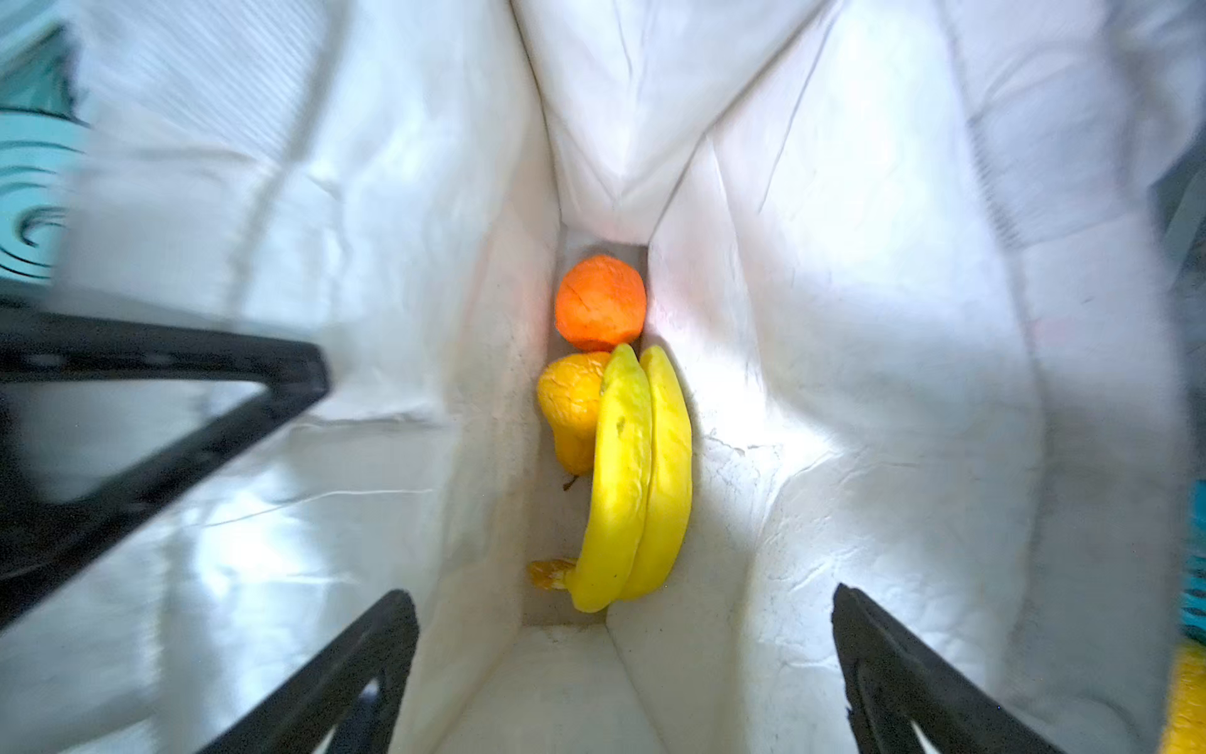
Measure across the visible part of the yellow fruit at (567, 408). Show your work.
Physical size ~ 7.6 cm
Opposite edges: (559, 461), (576, 353)
Apparent size = sqrt((576 - 559)**2 + (461 - 353)**2) = 109 px
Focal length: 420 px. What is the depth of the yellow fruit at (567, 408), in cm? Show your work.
Depth = focal length * physical size / apparent size = 420 * 7.6 / 109 = 29.3 cm
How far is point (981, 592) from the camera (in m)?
0.129
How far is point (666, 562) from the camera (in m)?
0.252
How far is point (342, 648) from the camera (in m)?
0.074
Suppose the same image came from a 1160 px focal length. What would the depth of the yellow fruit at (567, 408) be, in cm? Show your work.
Depth = focal length * physical size / apparent size = 1160 * 7.6 / 109 = 80.9 cm
